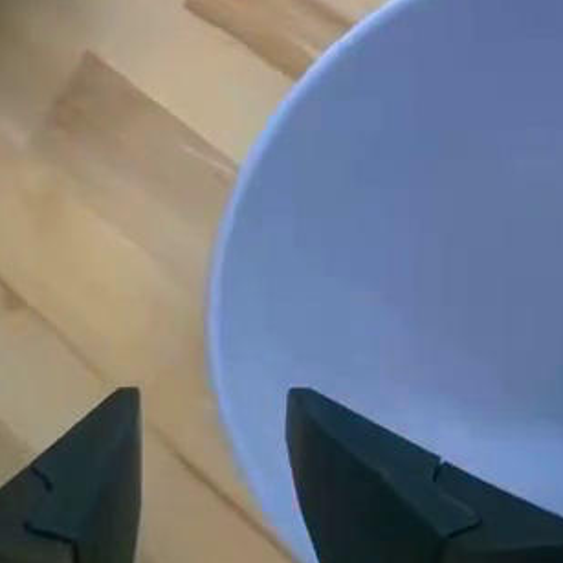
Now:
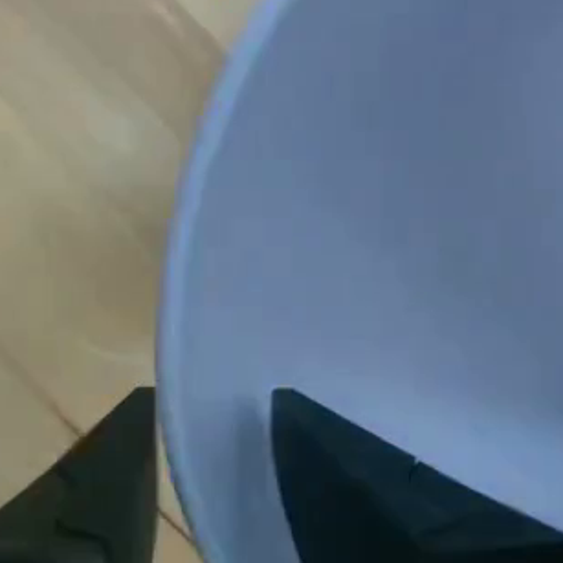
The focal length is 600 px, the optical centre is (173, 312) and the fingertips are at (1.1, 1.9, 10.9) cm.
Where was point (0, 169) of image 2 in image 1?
[129, 284]
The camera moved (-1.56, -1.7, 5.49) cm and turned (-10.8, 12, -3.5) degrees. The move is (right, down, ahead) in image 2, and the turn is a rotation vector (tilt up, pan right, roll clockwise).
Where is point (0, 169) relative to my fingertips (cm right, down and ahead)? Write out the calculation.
Match in image 1: (129, 284)
Lens distortion: small, but the shift is too small to rely on once the turn is undone
Estimated depth ≈ 14.3 cm
Right of the camera = (x − centre x) × depth / focal length = (0 − 173) × 14.3 / 600 = -4.1 cm
Down from the camera = (y − centre y) × depth / focal length = (169 − 312) × 14.3 / 600 = -3.4 cm
Offset = (right, down, depth) − fingertips = (-4.1, -3.4, 14.3) − (1.1, 1.9, 10.9) = (-5.2, -5.3, 3.4) cm
Between the fingers? no
